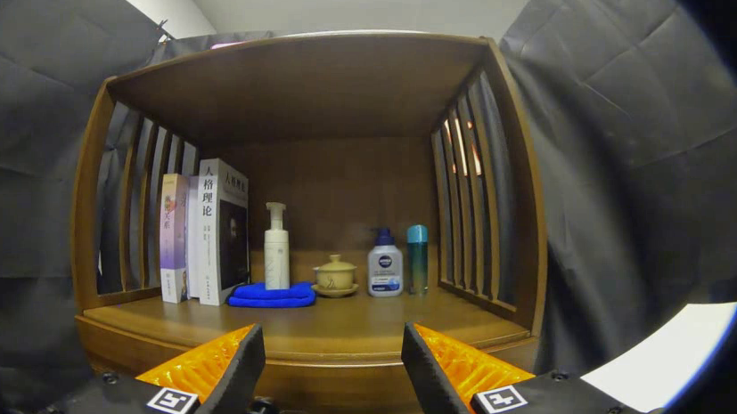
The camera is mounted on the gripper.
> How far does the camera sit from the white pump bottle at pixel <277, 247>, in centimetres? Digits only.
47.8
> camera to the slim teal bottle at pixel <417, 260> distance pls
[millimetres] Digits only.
498
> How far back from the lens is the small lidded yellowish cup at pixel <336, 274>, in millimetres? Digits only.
484
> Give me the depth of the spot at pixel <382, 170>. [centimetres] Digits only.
62.1
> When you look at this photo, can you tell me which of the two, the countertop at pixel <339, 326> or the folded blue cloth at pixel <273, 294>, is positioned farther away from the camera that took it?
folded blue cloth
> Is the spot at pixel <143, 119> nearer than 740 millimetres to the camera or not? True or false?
true
